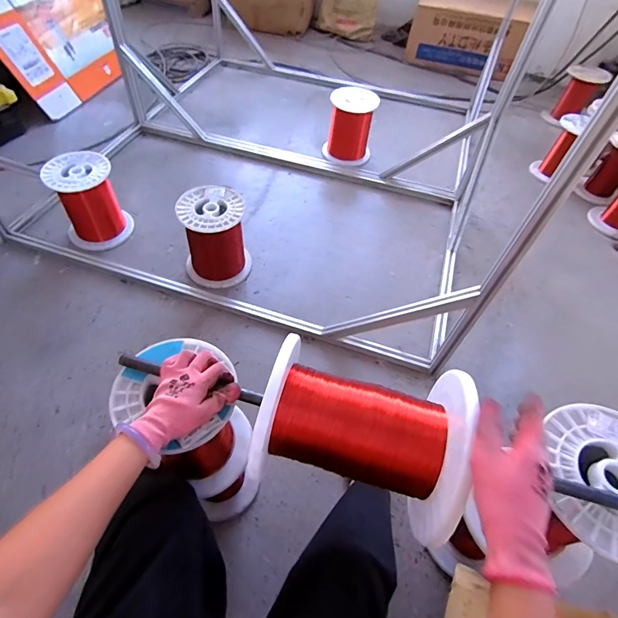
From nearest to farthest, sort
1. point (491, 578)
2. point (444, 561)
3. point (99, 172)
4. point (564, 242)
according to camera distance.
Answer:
point (491, 578), point (444, 561), point (99, 172), point (564, 242)

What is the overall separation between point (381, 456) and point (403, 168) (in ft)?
4.57

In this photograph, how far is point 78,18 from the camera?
1823 millimetres

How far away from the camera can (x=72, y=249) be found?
123.1 centimetres

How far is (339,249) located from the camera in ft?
4.50

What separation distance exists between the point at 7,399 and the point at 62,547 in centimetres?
78.4

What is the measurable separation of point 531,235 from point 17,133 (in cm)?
197.2

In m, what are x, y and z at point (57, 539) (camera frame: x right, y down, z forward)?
(-0.227, 0.209, 0.330)

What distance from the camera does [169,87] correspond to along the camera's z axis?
6.342 ft

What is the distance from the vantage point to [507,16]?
1.69 metres

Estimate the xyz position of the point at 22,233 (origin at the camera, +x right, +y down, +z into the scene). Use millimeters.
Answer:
(-957, -249, 1252)

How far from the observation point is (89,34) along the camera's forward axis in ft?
5.92

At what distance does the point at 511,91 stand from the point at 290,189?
0.78 m

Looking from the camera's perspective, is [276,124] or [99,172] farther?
[276,124]

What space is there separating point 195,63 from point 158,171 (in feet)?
3.01

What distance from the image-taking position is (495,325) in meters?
1.21

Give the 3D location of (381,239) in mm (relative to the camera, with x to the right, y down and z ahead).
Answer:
(262, -252, 1424)

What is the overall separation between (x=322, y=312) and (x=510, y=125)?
131.6 centimetres

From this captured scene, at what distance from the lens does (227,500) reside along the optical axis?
2.679ft

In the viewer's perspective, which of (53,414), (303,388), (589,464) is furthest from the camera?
(53,414)

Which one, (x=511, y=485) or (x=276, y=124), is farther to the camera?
(x=276, y=124)

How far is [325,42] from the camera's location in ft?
8.14
